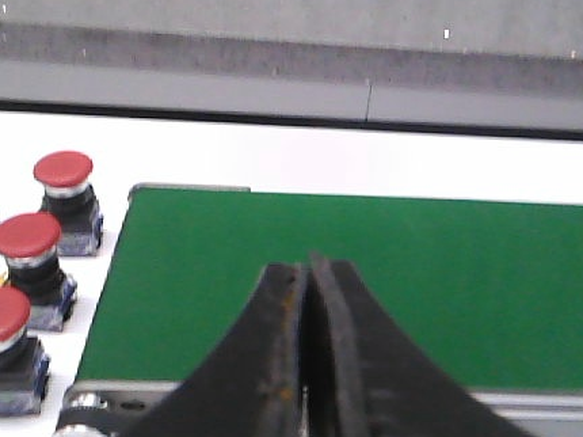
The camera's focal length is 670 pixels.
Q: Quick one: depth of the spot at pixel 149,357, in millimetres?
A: 346 millimetres
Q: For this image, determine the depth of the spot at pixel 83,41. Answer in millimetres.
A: 574 millimetres
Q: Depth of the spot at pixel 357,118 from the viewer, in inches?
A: 24.8 inches
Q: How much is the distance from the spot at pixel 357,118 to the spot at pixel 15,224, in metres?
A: 0.335 metres
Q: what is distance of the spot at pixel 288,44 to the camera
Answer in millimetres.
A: 570 millimetres
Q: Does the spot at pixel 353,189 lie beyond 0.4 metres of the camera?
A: yes
